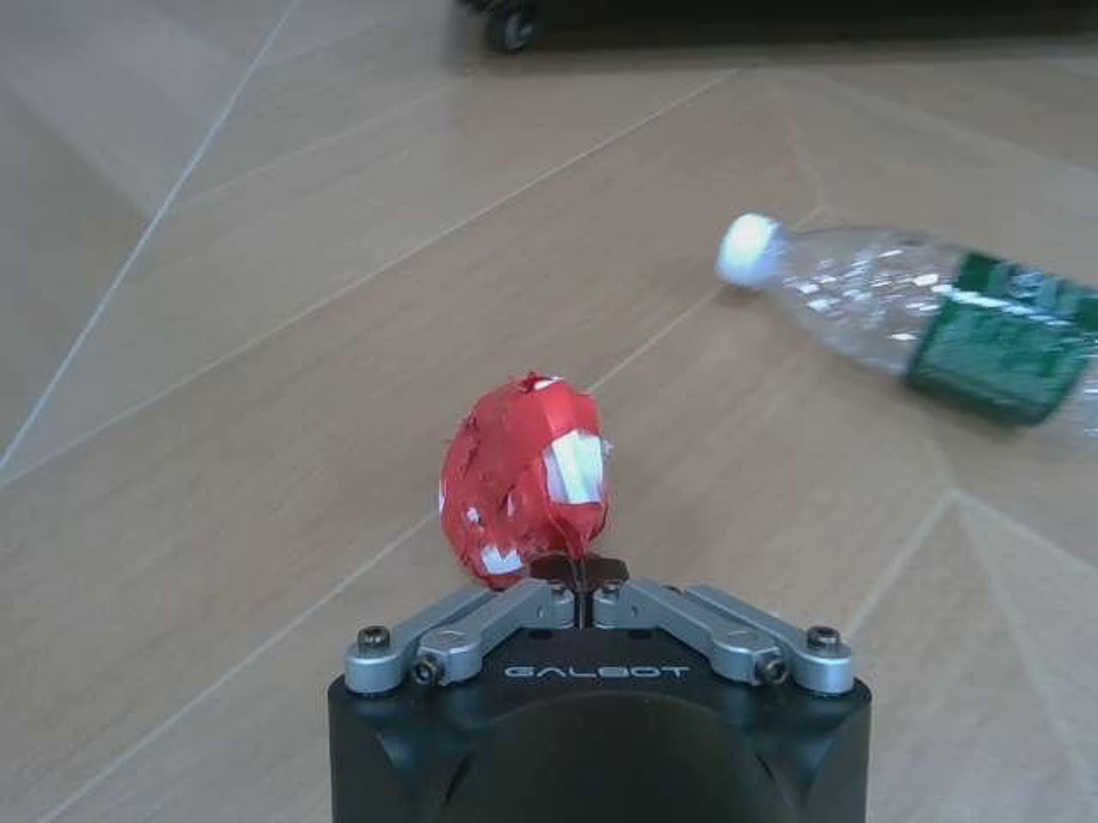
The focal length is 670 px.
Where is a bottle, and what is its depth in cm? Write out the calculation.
Location: (992, 335)
Endpoints: (897, 374), (941, 243)
Apparent size = √((941 - 897)² + (374 - 243)²) = 138 px
Physical size ≈ 5.7 cm
Depth = focal length × physical size / apparent size = 670 × 5.7 / 138 = 27.7 cm
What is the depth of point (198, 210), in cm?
40.8
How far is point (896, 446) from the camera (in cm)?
28.4
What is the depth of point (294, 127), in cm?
47.0
